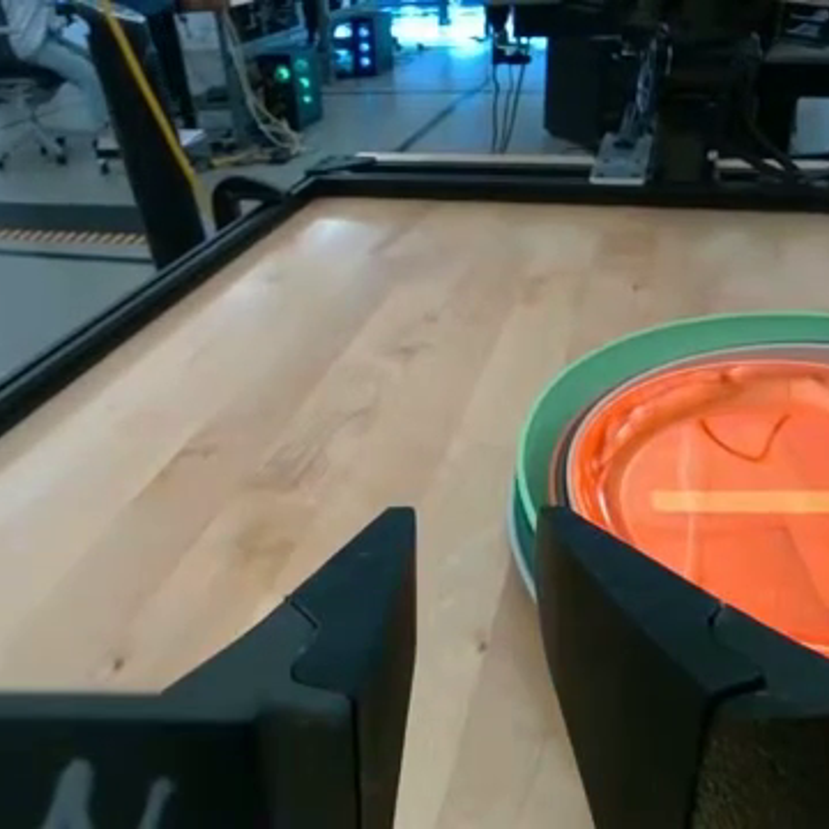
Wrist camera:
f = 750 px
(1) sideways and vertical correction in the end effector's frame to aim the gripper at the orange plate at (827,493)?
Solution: 14.6 cm right and 6.4 cm down
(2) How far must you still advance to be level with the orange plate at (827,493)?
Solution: 15.5 cm
